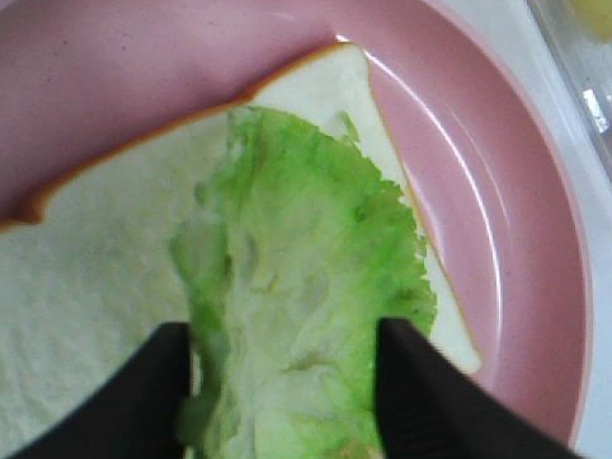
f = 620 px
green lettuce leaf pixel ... (296, 305)
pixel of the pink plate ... (132, 50)
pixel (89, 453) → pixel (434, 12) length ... 15 centimeters
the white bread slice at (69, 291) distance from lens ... 14 centimeters
